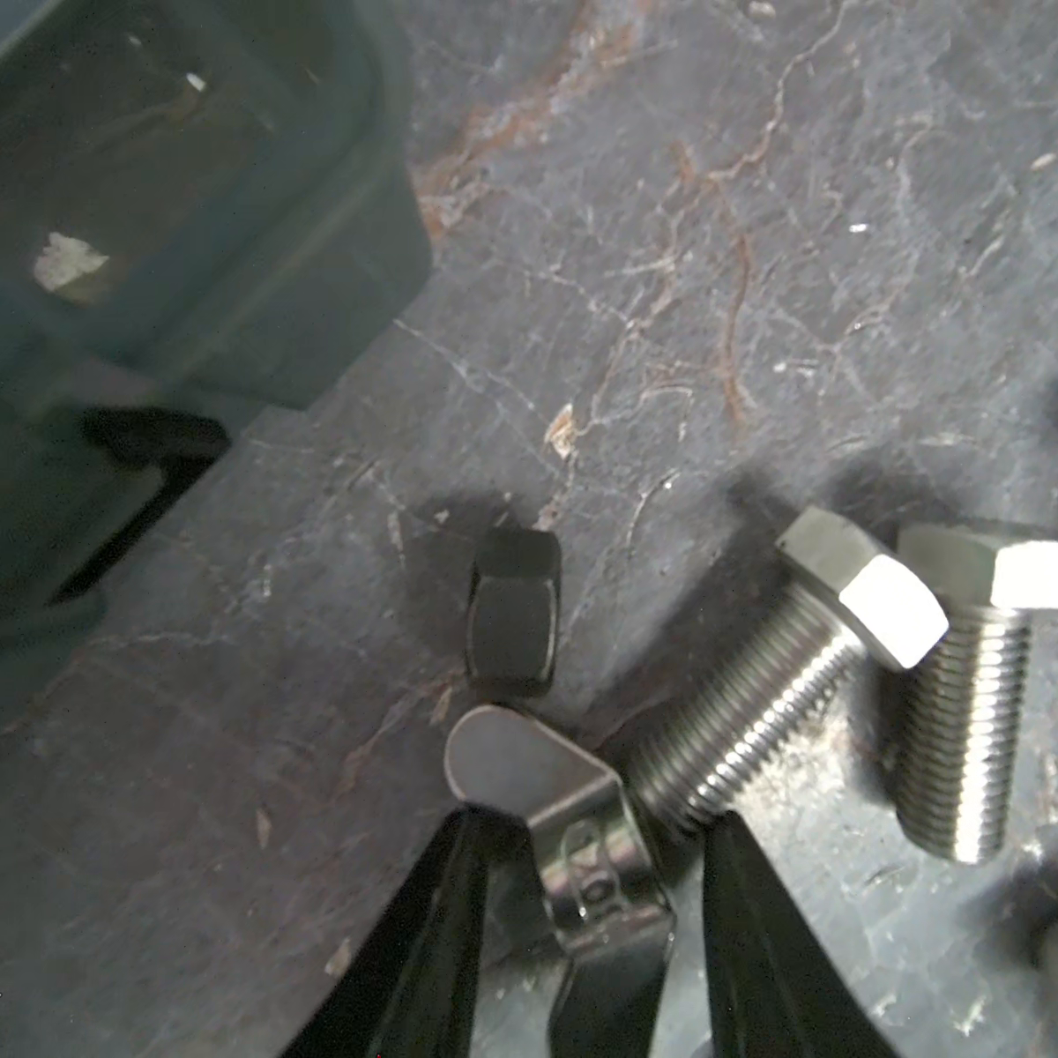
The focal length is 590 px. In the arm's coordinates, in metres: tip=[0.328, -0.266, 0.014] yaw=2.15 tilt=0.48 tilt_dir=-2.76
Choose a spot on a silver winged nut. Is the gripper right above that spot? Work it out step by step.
Silver winged nut: pixel (601, 881)
Spot straight below the gripper: (584, 853)
Offset right in the image ≈ 0.001 m
Offset up in the image ≈ 0.000 m
Image right, in the arm's axes = (cos(yaw), sin(yaw)) = (cos(2.15), sin(2.15)) = (-0.547, 0.837)
Image up, in the arm's axes = (-sin(yaw), cos(yaw)) = (-0.837, -0.547)
Move = offset right × image right + offset up × image up = 0.001 × (-0.547, 0.837) + 0.000 × (-0.837, -0.547) = (-0.001, 0.001) m
Target = tip + move = (0.328, -0.266) + (-0.001, 0.001) = (0.327, -0.265) m
Length of the move = √((-0.001)² + 0.001²) = 0.001 m
Lined up (within 0.02 m)? 0.001 < 0.02, so yes
